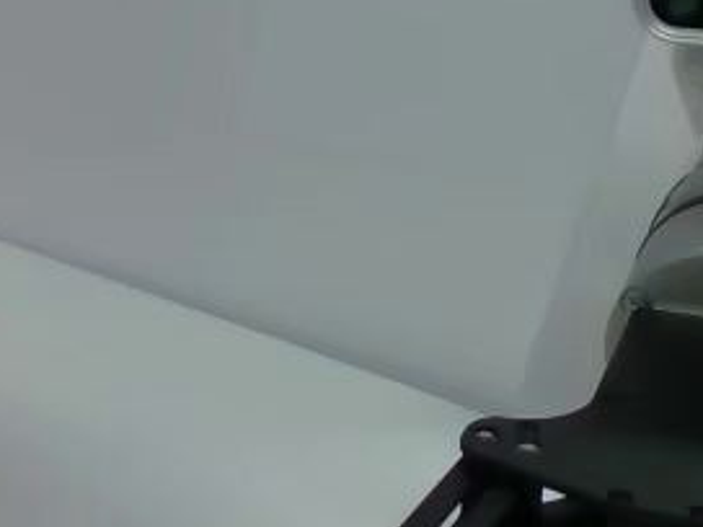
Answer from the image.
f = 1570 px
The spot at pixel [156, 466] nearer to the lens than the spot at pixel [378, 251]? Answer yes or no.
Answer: yes
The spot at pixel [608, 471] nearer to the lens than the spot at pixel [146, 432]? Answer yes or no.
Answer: yes
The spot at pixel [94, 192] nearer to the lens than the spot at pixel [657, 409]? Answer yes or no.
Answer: no
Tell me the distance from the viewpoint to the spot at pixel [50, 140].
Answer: 36 inches
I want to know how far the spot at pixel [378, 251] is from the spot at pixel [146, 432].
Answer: 9 inches
